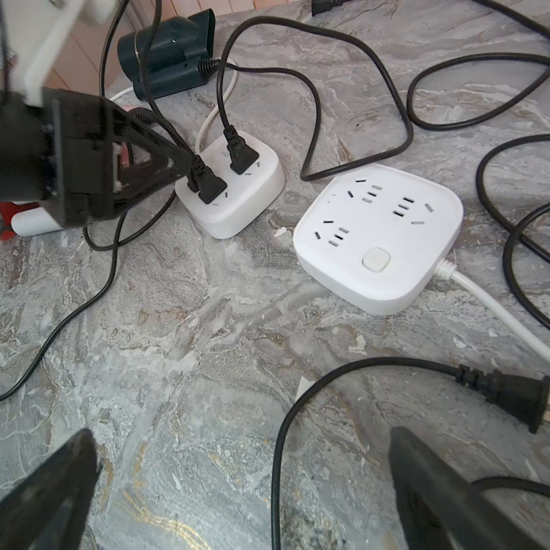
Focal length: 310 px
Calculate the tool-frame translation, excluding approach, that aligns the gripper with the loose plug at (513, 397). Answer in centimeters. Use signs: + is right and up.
[14.2, -4.1]
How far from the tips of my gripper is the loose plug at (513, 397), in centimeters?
15.8
